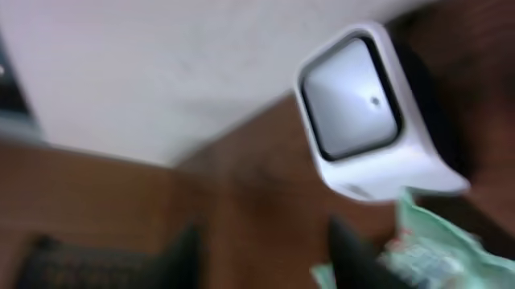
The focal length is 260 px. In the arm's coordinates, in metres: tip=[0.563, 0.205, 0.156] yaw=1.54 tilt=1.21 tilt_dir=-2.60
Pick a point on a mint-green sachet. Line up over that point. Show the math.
Mint-green sachet: at (434, 253)
Where the gripper would land: (435, 256)
Offset right in the image ≈ 0.000 m
Offset up in the image ≈ 0.002 m
Image right, in the arm's axes = (cos(yaw), sin(yaw)) = (cos(1.54), sin(1.54)) = (0.031, 1.000)
Image up, in the arm's axes = (-sin(yaw), cos(yaw)) = (-1.000, 0.031)
Move = offset right × image right + offset up × image up = 0.000 × (0.031, 1.000) + 0.002 × (-1.000, 0.031) = (-0.002, 0.000) m
Target = tip + move = (0.563, 0.205) + (-0.002, 0.000) = (0.561, 0.205) m
Distance to move = √((-0.002)² + 0.000²) = 0.002 m
Already lined up (within 0.02 m)? 0.002 < 0.02, so yes
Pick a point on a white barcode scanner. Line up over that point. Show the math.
White barcode scanner: at (358, 113)
Where the gripper would land: (435, 256)
Offset right in the image ≈ 0.000 m
Offset up in the image ≈ 0.088 m
Image right, in the arm's axes = (cos(yaw), sin(yaw)) = (cos(1.54), sin(1.54)) = (0.031, 1.000)
Image up, in the arm's axes = (-sin(yaw), cos(yaw)) = (-1.000, 0.031)
Move = offset right × image right + offset up × image up = 0.000 × (0.031, 1.000) + 0.088 × (-1.000, 0.031) = (-0.088, 0.003) m
Target = tip + move = (0.563, 0.205) + (-0.088, 0.003) = (0.475, 0.208) m
Distance to move = √((-0.088)² + 0.003²) = 0.088 m
Already lined up (within 0.02 m)? 0.088 ≥ 0.02, so no
